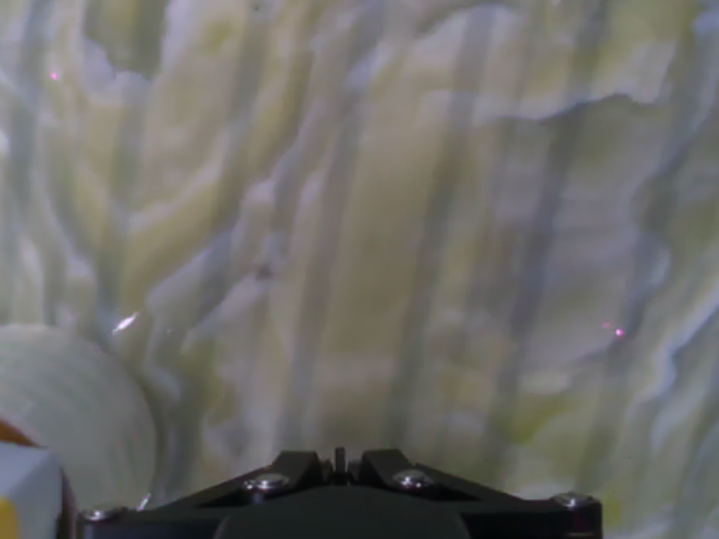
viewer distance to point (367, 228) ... 28.4cm
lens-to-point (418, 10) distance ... 27.1cm
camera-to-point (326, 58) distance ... 27.4cm
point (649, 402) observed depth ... 29.3cm
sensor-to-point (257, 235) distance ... 28.5cm
